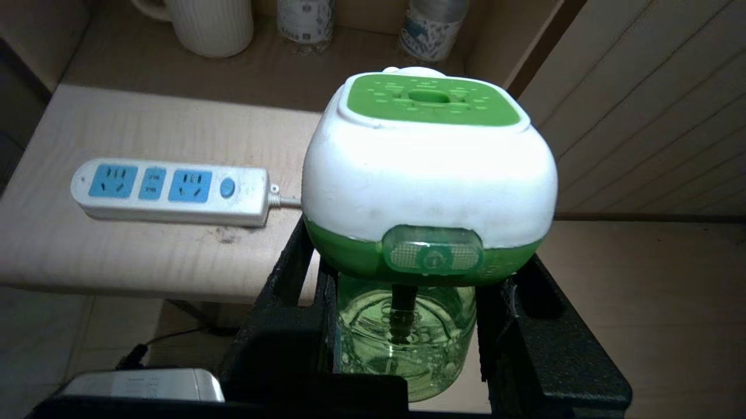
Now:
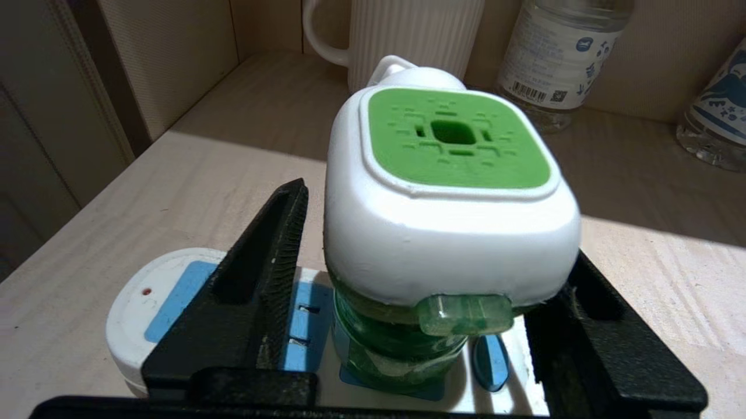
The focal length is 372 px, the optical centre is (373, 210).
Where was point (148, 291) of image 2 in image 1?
[83, 178]
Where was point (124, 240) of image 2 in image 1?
[60, 157]
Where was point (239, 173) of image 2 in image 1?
[114, 109]
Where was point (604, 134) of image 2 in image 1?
[351, 52]
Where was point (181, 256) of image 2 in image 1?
[94, 161]
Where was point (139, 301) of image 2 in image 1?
[81, 183]
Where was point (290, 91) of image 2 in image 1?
[137, 39]
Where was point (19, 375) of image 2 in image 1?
[40, 218]
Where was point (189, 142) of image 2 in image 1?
[77, 91]
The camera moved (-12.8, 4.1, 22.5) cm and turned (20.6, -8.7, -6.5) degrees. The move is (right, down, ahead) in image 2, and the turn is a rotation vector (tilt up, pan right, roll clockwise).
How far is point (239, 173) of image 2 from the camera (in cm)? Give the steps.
Match in image 1: (114, 109)
Lens distortion: small
Corrected for the turn = (114, 109) rotated by (-20.6, 8.7, 6.5) degrees = (203, 226)
Disparity in y = 226 − 173 = 53 px
Pixels from centre = 226 − 210 = 16 px
Depth = (focal length × move down − pixels from centre × move ahead) ÷ disparity = (372 × 4.1 − 16 × 22.5) ÷ 53 = (1525.2 − 360) ÷ 53 = 1165.2 ÷ 53 = 22.0 cm
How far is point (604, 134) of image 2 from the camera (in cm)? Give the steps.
Match in image 1: (351, 52)
Lens distortion: small
Corrected for the turn = (351, 52) rotated by (-20.6, 8.7, 6.5) degrees = (417, 196)
Disparity in x = 417 − 604 = -187 px
Pixels from centre = 417 − 373 = 44 px
Depth = (focal length × move right − pixels from centre × move ahead) ÷ disparity = (372 × (-12.8) − 44 × 22.5) ÷ (-187) = (-4761.6 − 990) ÷ (-187) = -5751.6 ÷ (-187) = 30.8 cm
